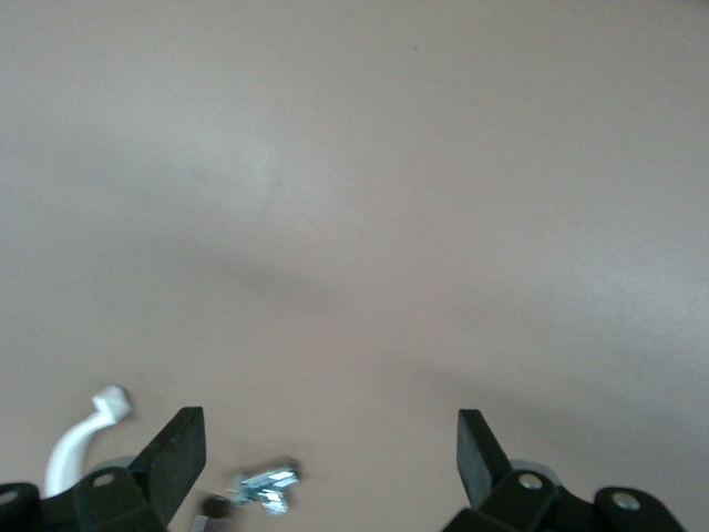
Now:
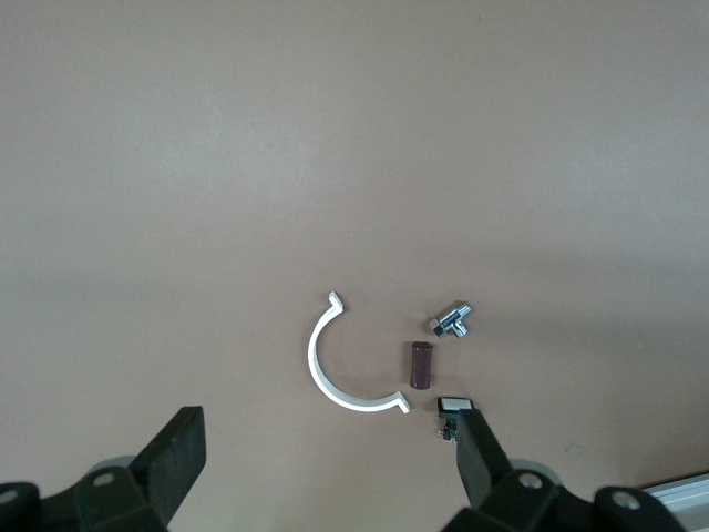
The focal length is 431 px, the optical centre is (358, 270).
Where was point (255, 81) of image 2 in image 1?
[82, 60]
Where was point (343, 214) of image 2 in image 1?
[156, 281]
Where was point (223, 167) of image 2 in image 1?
[13, 168]
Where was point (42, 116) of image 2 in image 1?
out of view
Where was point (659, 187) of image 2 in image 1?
[633, 383]
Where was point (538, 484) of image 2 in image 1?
on the gripper
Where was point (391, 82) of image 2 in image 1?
[265, 111]
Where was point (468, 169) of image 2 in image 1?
[344, 268]
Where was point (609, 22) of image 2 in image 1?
[612, 107]
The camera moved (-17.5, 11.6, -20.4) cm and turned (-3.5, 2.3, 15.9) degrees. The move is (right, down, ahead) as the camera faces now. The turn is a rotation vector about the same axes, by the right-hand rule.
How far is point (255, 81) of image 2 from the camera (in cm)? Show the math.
Match in image 1: (82, 60)
Lens distortion: small
Without the rotation = (82, 60) rotated by (3.5, -2.3, -15.9) degrees = (-5, 112)
Disparity in x = -5 − 255 = -260 px
Pixels from centre = -5 − 358 = -363 px
Depth = (focal length × move right − pixels from centre × move ahead) ÷ disparity = (431 × (-17.5) − (-363) × (-20.4)) ÷ (-260) = (-7542.5 − 7405.2) ÷ (-260) = -14947.7 ÷ (-260) = 57.5 cm
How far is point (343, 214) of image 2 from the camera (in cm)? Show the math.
Match in image 1: (156, 281)
Lens distortion: small
Without the rotation = (156, 281) rotated by (3.5, -2.3, -15.9) degrees = (143, 313)
Disparity in x = 143 − 343 = -200 px
Pixels from centre = 143 − 358 = -215 px
Depth = (focal length × move right − pixels from centre × move ahead) ÷ disparity = (431 × (-17.5) − (-215) × (-20.4)) ÷ (-200) = (-7542.5 − 4386) ÷ (-200) = -11928.5 ÷ (-200) = 59.6 cm
